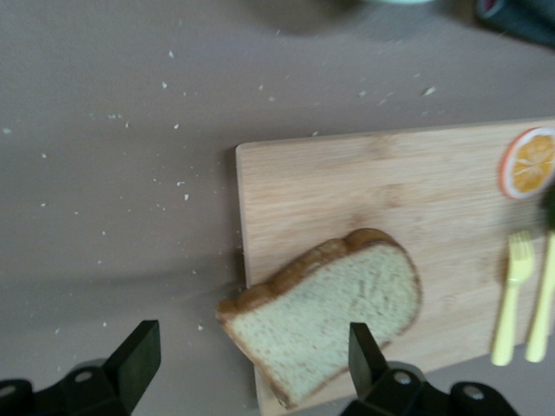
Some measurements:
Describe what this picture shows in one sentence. A slice of bread lies on a wooden board with an orange slice and yellow-handled utensils, on a grey surface scattered with crumbs, with black gripper fingers at the bottom edge.
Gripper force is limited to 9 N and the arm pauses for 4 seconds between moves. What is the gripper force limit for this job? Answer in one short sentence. The gripper force limit is 9 N.
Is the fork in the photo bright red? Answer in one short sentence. No, the fork is pale yellow.
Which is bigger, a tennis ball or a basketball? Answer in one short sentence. A basketball is bigger than a tennis ball.
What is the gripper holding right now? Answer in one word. Nothing
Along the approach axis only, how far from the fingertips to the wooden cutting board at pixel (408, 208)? 9.3 centimeters.
